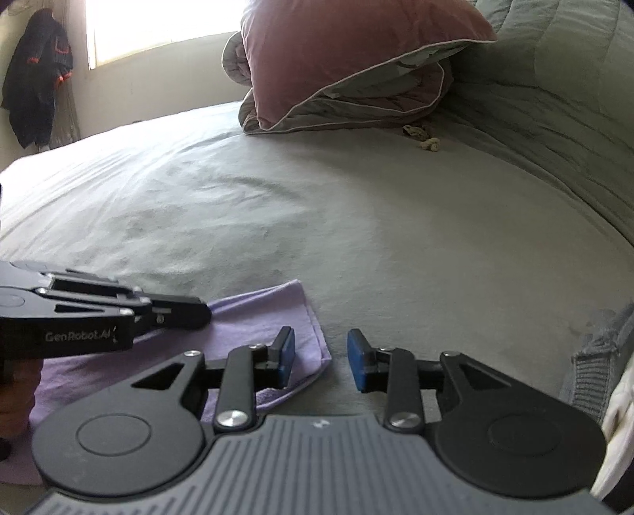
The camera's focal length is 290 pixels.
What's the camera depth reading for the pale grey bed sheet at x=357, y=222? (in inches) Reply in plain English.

10.5 inches or so.

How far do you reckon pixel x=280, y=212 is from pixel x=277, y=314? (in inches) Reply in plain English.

It's about 5.1 inches.

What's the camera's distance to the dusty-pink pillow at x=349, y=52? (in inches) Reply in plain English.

I'd say 13.5 inches.

